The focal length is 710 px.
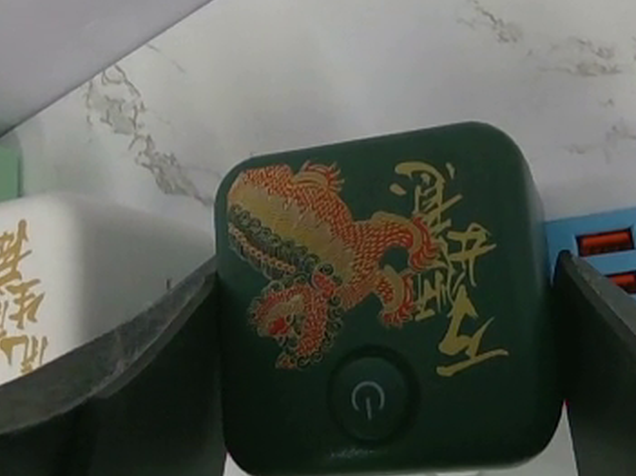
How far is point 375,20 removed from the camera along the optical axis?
22.1cm

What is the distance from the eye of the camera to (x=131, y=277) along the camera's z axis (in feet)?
0.51

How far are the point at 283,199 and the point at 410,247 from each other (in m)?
0.02

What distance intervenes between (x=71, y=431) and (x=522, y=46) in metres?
0.17

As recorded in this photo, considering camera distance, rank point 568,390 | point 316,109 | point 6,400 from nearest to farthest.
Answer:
point 6,400
point 568,390
point 316,109

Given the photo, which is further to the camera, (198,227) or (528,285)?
(198,227)

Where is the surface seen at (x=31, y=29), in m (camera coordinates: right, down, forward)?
(-0.088, -0.064, 0.225)

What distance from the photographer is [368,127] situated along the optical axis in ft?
0.71

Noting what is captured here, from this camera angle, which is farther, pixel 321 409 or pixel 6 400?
pixel 321 409

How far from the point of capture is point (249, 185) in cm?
12.7

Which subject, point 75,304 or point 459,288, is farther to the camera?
point 75,304

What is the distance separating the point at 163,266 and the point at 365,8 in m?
0.11

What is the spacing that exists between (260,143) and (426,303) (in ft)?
0.43

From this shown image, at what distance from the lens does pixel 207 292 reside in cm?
12.5

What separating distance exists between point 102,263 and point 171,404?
53 millimetres

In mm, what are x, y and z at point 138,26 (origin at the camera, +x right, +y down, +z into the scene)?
(-60, -72, 243)

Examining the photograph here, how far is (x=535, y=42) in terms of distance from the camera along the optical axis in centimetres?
20.2

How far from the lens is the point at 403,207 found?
0.382 ft

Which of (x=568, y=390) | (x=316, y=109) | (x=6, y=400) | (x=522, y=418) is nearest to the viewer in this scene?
(x=6, y=400)

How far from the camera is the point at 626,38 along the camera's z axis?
192 mm

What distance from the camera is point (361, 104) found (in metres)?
0.22

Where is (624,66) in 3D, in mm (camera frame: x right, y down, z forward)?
(88, -49, 191)

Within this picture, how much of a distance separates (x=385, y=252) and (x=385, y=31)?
0.407 ft
